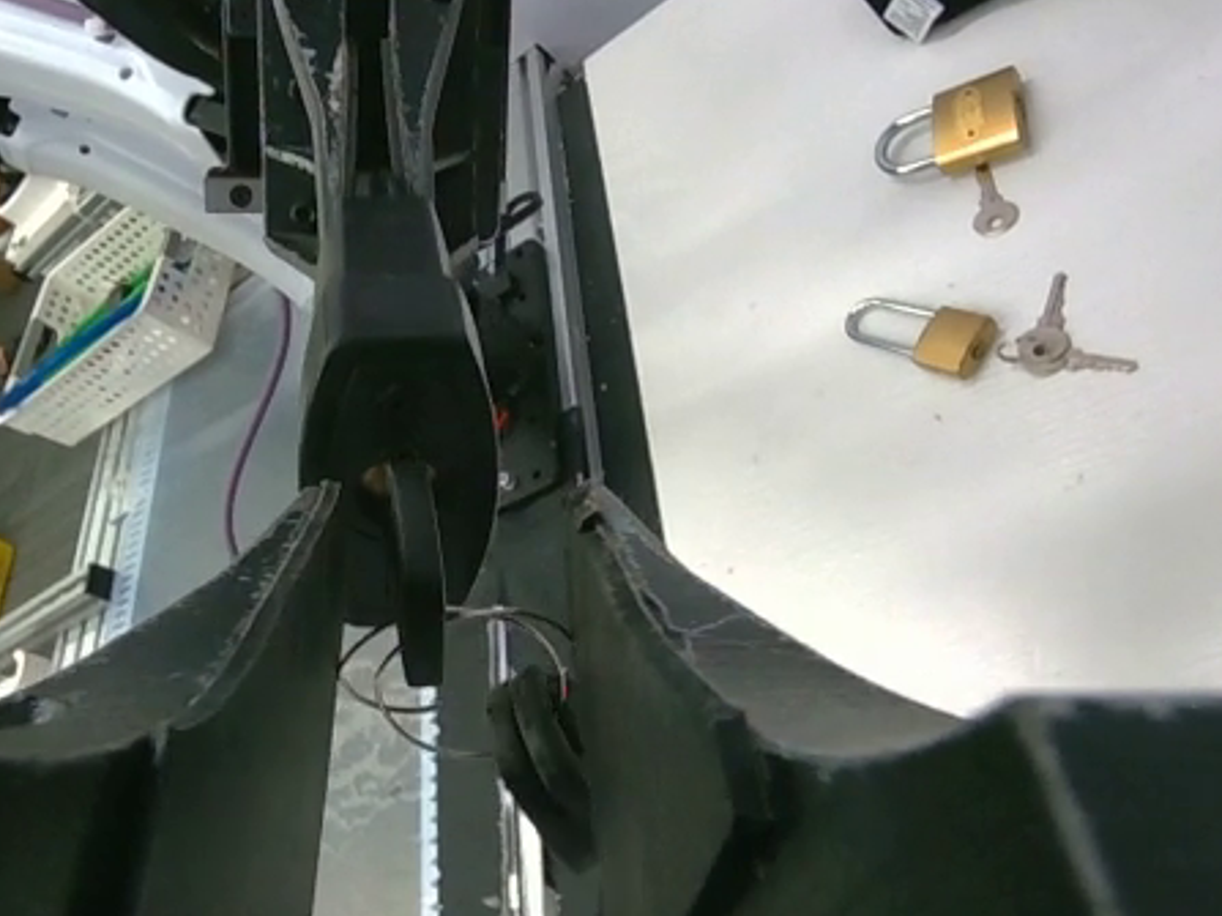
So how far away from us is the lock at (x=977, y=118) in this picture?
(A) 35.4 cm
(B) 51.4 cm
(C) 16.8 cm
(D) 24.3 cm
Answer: B
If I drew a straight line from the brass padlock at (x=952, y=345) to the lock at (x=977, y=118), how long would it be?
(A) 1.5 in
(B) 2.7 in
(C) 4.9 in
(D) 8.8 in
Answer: C
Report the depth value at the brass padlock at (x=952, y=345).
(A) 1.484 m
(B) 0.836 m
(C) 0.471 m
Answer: C
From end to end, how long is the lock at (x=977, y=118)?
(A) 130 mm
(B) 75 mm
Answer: B
